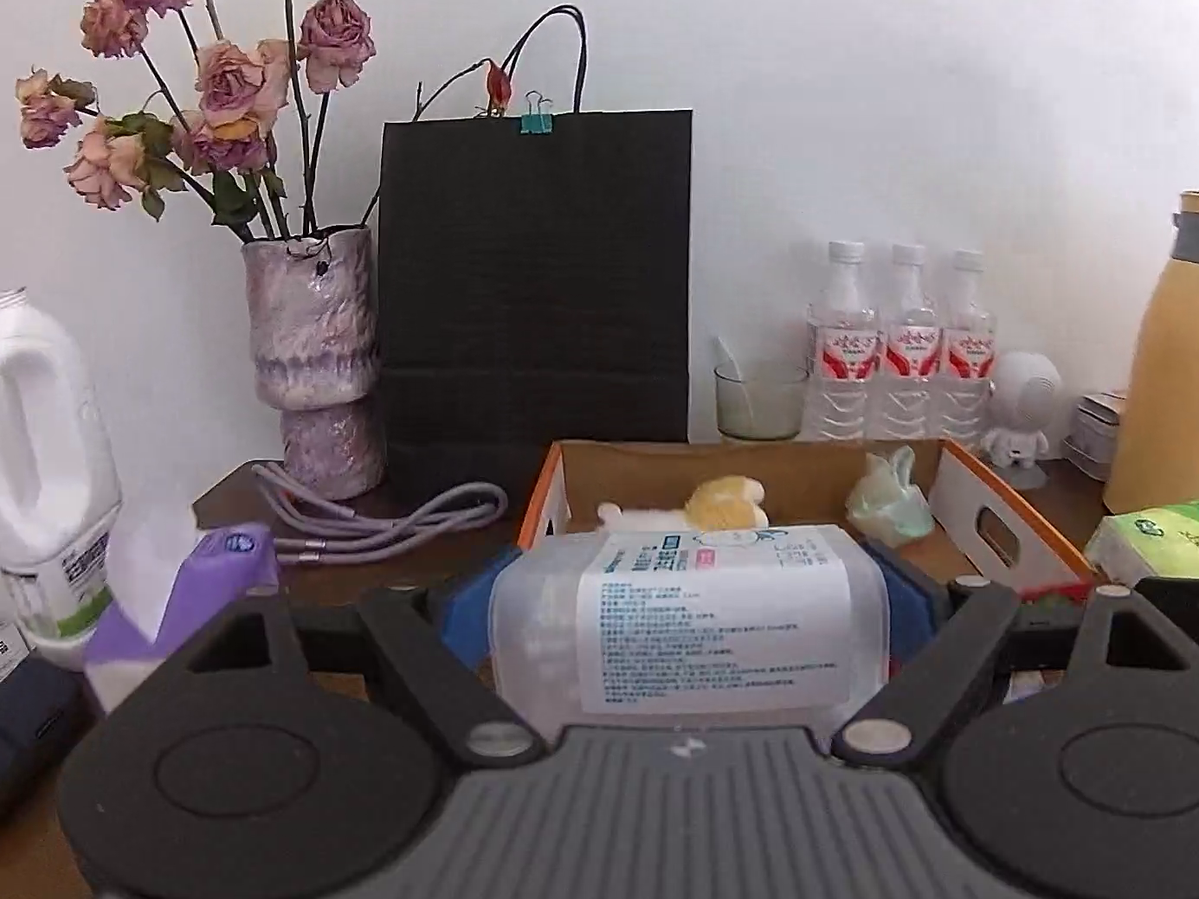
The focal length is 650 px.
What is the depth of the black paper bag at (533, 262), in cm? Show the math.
Real size ~ 27.5 cm
Opposite edges: (531, 486), (535, 134)
Size in the image = sqrt((535 - 531)**2 + (486 - 134)**2) = 352 px
Depth = focal length * real size / size in the image = 650 * 27.5 / 352 = 50.8 cm
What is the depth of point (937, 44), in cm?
52.8
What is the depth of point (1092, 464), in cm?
59.7
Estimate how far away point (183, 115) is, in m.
0.387
